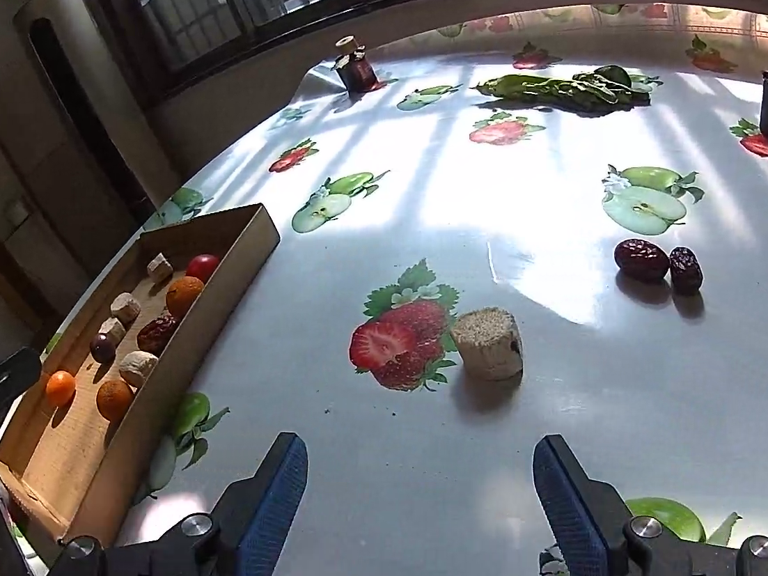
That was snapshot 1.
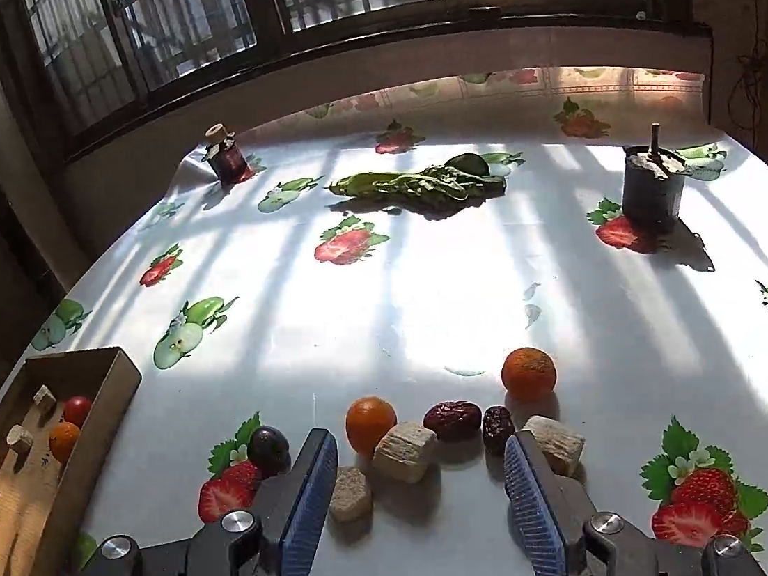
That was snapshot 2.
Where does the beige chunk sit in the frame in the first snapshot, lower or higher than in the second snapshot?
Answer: higher
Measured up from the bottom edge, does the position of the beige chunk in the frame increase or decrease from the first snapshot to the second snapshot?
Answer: decrease
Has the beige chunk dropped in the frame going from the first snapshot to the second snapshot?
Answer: yes
